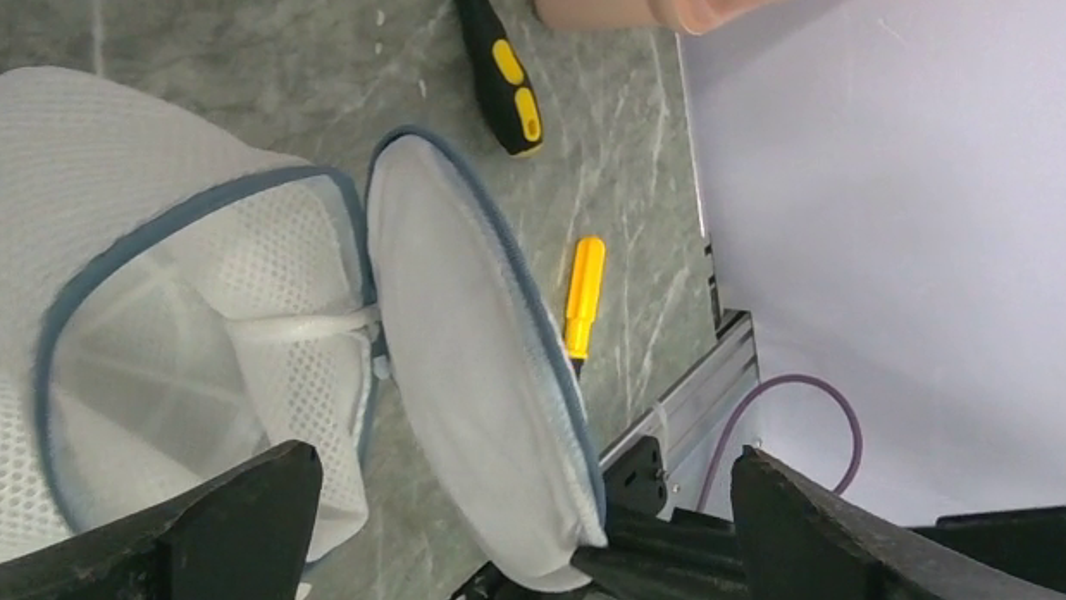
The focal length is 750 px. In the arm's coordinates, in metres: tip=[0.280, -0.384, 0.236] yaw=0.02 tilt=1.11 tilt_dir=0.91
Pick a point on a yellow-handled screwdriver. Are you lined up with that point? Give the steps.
Yellow-handled screwdriver: at (502, 80)
Going straight down, the gripper lands at: (91, 370)
Offset right in the image ≈ 0.194 m
Offset up in the image ≈ 0.143 m
Image right, in the arm's axes = (cos(yaw), sin(yaw)) = (cos(0.02), sin(0.02)) = (1.000, 0.020)
Image up, in the arm's axes = (-sin(yaw), cos(yaw)) = (-0.020, 1.000)
Move = offset right · image right + offset up · image up = 0.194 · (1.000, 0.020) + 0.143 · (-0.020, 1.000) = (0.191, 0.147) m
Target = tip + move = (0.280, -0.384) + (0.191, 0.147) = (0.471, -0.237) m
Distance to move = √(0.191² + 0.147²) = 0.241 m
Lined up (within 0.02 m)? 0.241 ≥ 0.02, so no
